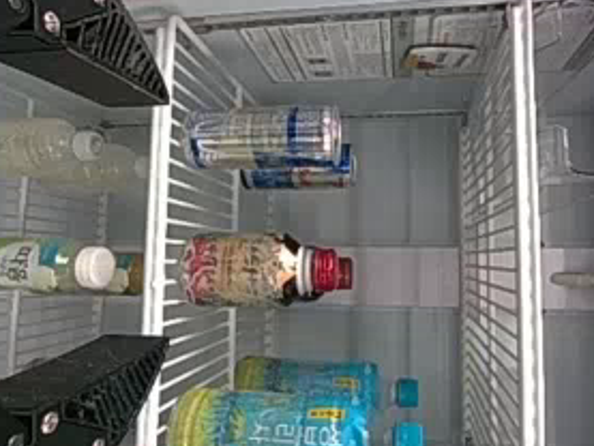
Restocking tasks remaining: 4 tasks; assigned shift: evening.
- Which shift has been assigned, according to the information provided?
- The evening shift.
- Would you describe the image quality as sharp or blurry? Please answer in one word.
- Blurry
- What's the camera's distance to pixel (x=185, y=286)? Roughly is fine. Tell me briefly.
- Looking through the camera, pixel (x=185, y=286) is about 40 cm away.
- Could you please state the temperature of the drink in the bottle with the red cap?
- I cannot tell the temperature of that drink from a photo.
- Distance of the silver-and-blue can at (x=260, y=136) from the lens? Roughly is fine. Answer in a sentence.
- The distance from the camera to the silver-and-blue can at (x=260, y=136) comes out to 39 cm.
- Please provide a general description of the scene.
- The photo shows drinks on white wire shelves inside what appears to be a refrigerator, with the view turned on its side. Several bottles and a pair of cans are visible, and printed sheets are attached to an inner wall. Black gripper fingers appear at the left edge.
